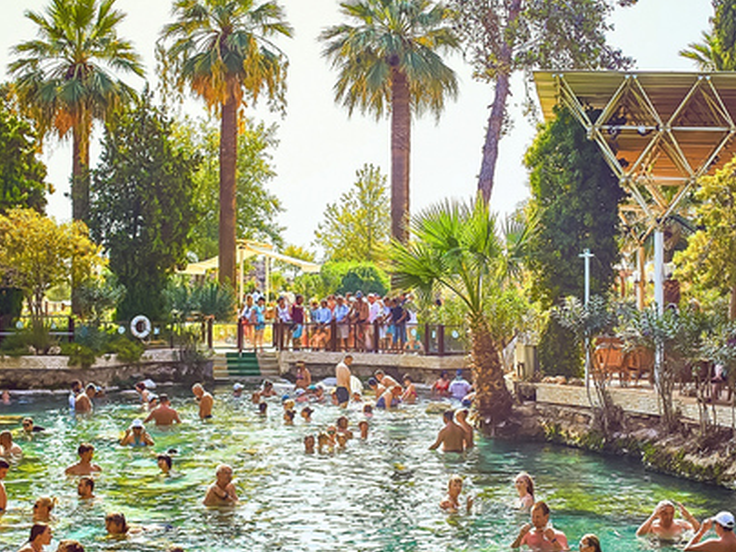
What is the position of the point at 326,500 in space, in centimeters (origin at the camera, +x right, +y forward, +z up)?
(-67, 1802, -365)

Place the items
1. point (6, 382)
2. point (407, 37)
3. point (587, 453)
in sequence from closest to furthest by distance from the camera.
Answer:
point (587, 453), point (6, 382), point (407, 37)

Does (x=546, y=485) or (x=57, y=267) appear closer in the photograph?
(x=546, y=485)

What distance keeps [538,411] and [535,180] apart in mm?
5500

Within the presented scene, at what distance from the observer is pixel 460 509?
16.7 meters

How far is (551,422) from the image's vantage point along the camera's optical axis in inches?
943

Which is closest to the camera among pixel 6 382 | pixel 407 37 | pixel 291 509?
pixel 291 509

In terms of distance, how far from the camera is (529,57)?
36.4 metres

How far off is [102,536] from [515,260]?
12.6m

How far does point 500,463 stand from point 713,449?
4.34 metres

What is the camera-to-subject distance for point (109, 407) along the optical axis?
30.0 meters

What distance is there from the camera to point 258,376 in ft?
119

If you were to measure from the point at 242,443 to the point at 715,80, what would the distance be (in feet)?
41.8

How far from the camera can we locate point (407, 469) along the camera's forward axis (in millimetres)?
20704

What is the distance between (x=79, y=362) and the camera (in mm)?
33966

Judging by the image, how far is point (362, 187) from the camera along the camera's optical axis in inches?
2368

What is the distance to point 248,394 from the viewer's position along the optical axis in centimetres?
3342

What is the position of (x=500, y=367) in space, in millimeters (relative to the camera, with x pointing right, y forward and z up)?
(2998, 24779, -2074)

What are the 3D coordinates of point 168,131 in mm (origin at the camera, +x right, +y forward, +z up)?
(-6800, 39103, 4941)

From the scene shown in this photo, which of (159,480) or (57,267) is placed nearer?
(159,480)

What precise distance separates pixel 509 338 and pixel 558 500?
10.3 metres

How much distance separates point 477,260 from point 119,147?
18709mm

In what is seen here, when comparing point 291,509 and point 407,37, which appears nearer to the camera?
point 291,509
